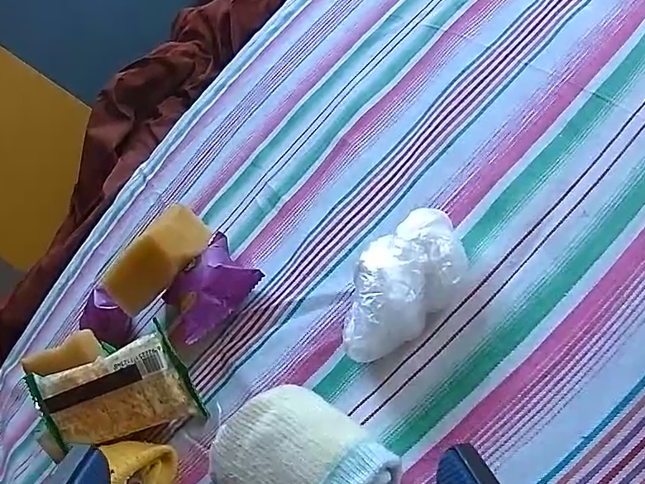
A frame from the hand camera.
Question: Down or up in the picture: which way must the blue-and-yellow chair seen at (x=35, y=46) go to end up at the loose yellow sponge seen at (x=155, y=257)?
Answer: Down.

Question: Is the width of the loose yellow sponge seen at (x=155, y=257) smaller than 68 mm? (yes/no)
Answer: Yes.

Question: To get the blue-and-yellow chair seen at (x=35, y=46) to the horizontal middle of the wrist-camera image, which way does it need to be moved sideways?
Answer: Right.

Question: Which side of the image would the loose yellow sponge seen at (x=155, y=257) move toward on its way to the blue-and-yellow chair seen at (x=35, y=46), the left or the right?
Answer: Left.

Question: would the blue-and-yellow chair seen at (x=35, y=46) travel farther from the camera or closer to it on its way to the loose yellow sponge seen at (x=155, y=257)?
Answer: Closer.

